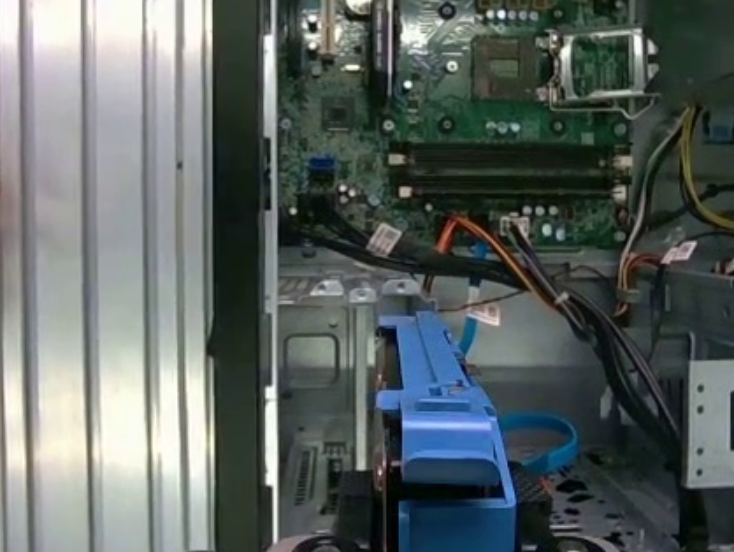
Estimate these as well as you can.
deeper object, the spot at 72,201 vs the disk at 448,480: the spot at 72,201
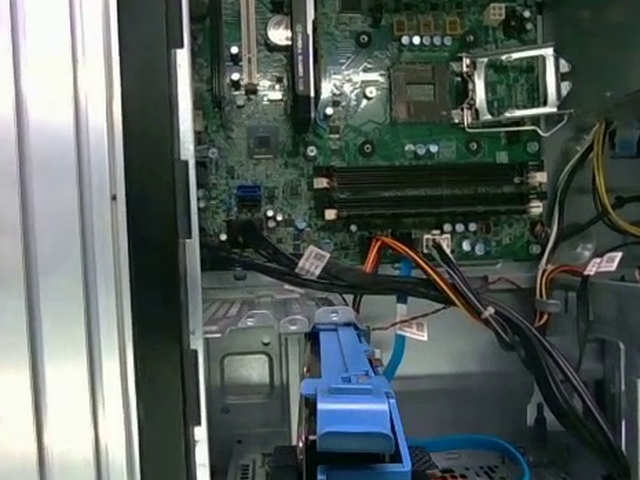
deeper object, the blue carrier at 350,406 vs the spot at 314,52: the spot at 314,52
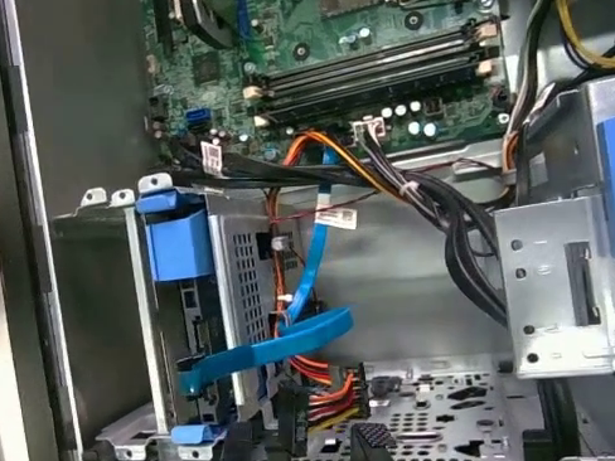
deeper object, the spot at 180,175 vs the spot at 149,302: the spot at 180,175
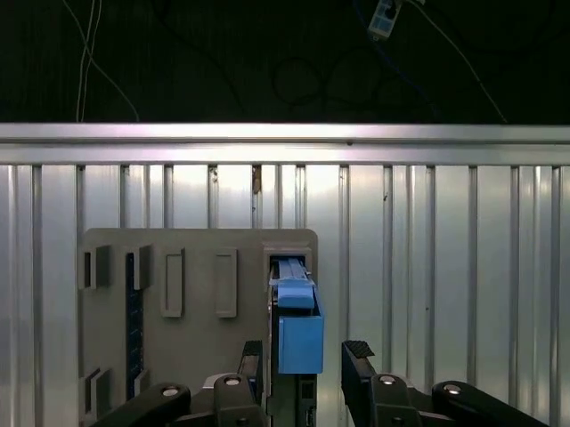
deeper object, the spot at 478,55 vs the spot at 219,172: the spot at 478,55
